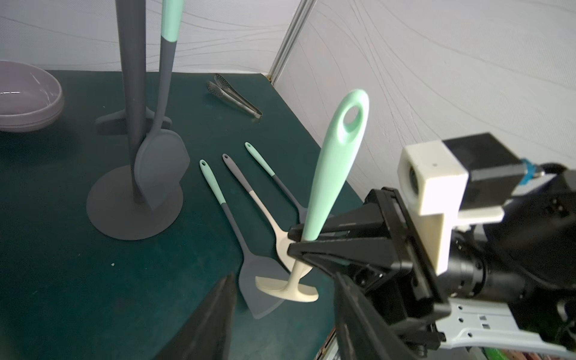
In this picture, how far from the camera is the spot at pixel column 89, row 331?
25.5 centimeters
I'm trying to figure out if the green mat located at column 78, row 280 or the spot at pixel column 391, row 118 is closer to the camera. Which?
the green mat located at column 78, row 280
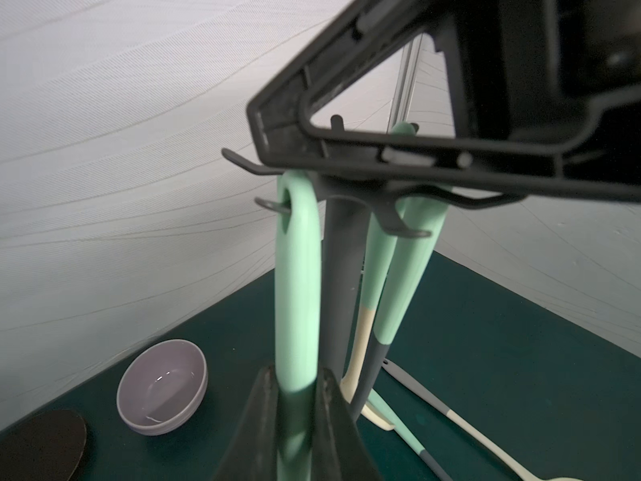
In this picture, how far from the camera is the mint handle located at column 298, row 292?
7.6 centimeters
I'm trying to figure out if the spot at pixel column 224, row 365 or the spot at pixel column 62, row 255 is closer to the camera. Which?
the spot at pixel column 62, row 255
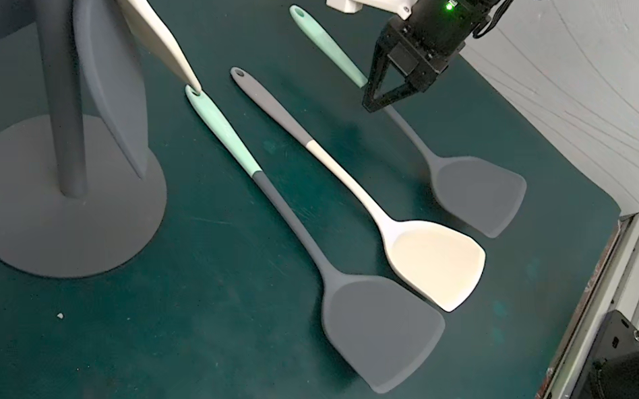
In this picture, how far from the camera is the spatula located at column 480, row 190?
50.0 centimeters
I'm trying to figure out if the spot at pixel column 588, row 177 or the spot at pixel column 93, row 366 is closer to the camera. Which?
the spot at pixel column 93, row 366
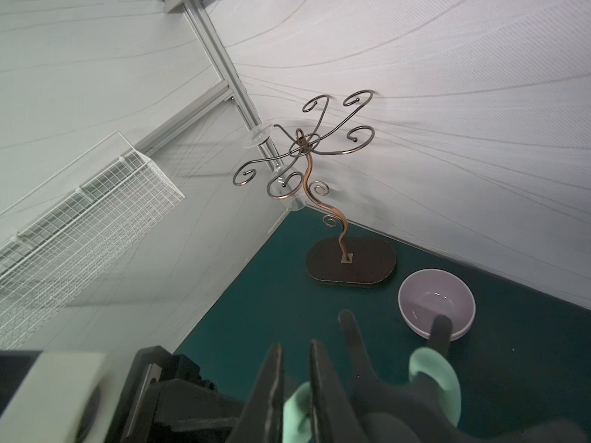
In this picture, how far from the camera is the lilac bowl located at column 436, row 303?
47.3 centimeters
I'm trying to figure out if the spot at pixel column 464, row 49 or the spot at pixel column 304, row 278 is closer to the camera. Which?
the spot at pixel column 464, row 49
